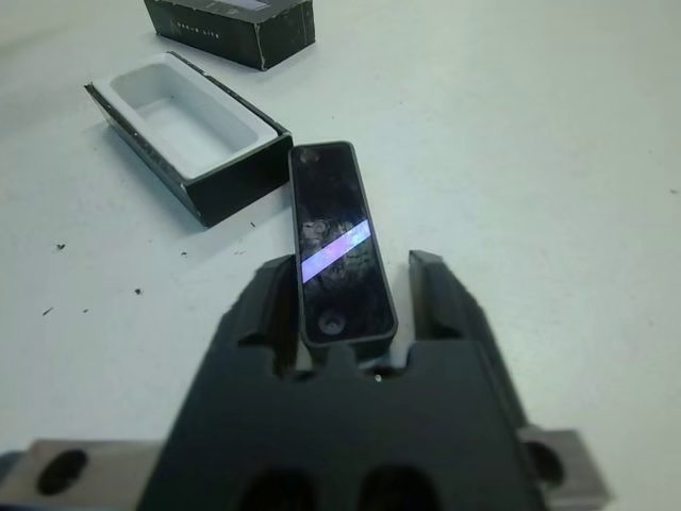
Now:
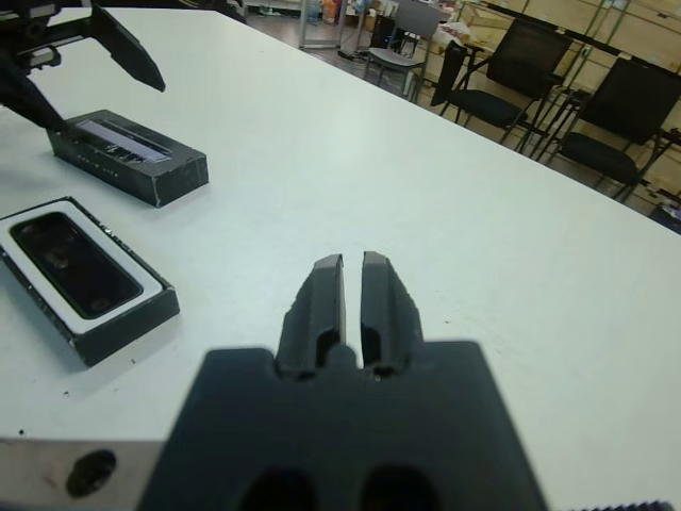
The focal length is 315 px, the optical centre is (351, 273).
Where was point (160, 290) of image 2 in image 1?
[275, 135]
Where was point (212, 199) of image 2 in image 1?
[319, 61]
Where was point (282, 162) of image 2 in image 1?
[399, 15]
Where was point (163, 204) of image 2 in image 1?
[268, 67]
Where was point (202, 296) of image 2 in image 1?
hidden
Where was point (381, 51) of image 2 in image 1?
out of view
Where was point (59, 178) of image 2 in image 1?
[161, 52]
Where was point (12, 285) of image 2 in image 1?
[123, 150]
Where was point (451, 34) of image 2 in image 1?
out of view
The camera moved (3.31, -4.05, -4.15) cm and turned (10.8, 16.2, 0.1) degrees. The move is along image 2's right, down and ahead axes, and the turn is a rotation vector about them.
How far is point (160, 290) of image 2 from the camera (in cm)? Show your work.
In image 1: (275, 135)
Lens distortion: small
Corrected for the turn = (275, 135) rotated by (-10.8, -16.2, -0.1) degrees = (179, 190)
Parallax in y = 190 - 290 = -100 px
Pixels from centre = 190 - 273 = -83 px
Depth = (focal length * move down - pixels from centre * move ahead) / parallax = (315 * (-4.05) - (-83) * (-4.15)) / (-100) = (-1275.75 - 344.45) / (-100) = -1620.2 / (-100) = 16.2 cm
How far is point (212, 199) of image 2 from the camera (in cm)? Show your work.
In image 1: (319, 61)
Lens distortion: small
Corrected for the turn = (319, 61) rotated by (-10.8, -16.2, -0.1) degrees = (232, 128)
Parallax in y = 128 - 199 = -71 px
Pixels from centre = 128 - 273 = -145 px
Depth = (focal length * move down - pixels from centre * move ahead) / parallax = (315 * (-4.05) - (-145) * (-4.15)) / (-71) = (-1275.75 - 601.75) / (-71) = -1877.5 / (-71) = 26.4 cm
